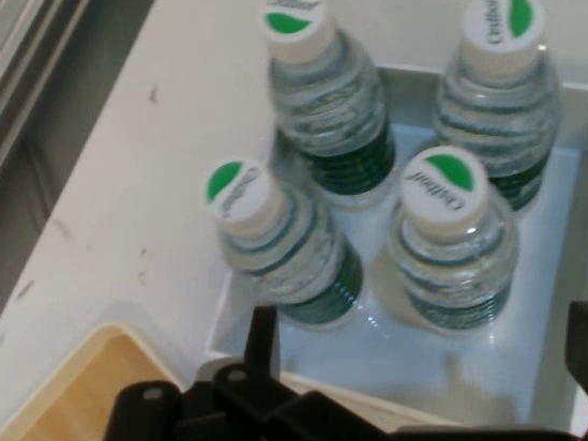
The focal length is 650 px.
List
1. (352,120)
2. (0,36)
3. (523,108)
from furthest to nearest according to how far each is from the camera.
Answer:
1. (0,36)
2. (352,120)
3. (523,108)

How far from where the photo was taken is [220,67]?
524mm

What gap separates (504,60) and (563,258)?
189 millimetres

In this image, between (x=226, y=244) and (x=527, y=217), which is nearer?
(x=226, y=244)

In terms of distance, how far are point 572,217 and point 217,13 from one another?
323 millimetres

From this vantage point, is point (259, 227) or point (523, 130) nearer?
point (259, 227)

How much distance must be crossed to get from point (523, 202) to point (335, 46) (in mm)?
152

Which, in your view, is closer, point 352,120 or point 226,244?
point 226,244

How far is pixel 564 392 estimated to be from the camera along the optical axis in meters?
0.379

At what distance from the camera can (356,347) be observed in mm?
424

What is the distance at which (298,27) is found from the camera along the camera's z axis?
283mm

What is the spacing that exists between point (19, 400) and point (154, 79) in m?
0.268

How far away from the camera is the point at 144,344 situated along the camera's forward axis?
0.442m

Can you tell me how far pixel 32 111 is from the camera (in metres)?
0.663

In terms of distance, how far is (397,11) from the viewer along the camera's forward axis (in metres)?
0.495

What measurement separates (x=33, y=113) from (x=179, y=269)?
297mm

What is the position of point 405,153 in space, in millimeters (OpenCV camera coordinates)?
(78, -47, 455)

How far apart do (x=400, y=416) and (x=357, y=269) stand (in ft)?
0.286

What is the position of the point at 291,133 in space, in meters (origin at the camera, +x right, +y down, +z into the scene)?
(-0.001, -0.047, 0.350)

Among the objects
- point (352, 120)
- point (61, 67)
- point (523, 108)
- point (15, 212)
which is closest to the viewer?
point (523, 108)

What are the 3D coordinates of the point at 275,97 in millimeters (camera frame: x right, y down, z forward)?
(-9, -63, 332)

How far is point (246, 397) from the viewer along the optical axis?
0.402ft

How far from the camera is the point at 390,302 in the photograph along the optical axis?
0.426 metres
